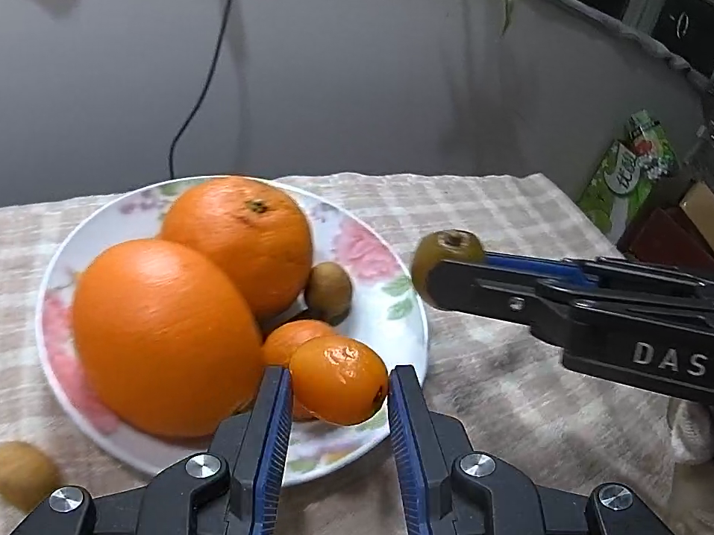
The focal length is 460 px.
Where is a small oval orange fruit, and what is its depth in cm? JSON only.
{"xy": [339, 379], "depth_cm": 11.4}
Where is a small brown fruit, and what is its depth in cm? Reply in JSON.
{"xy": [23, 474], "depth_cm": 12.3}
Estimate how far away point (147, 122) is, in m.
0.41
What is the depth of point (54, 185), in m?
0.40
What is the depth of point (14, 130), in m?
0.34
